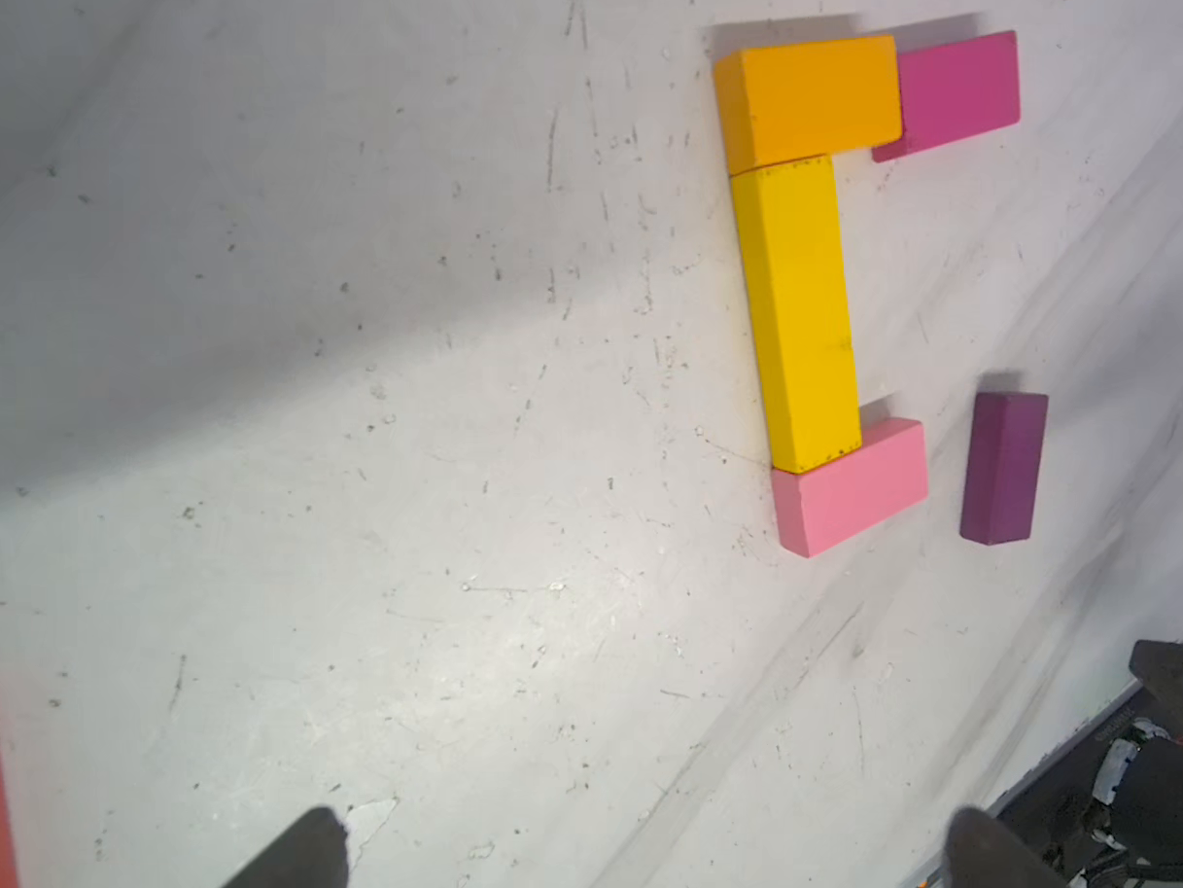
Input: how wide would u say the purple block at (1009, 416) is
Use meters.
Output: around 0.029 meters
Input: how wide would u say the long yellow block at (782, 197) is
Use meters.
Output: around 0.033 meters
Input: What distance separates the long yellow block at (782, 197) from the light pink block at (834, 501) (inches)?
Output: around 3.7 inches
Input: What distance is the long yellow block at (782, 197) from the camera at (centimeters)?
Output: around 19.7 centimeters
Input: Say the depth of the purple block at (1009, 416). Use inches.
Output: around 10.5 inches
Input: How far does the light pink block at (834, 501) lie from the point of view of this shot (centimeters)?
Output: around 22.8 centimeters
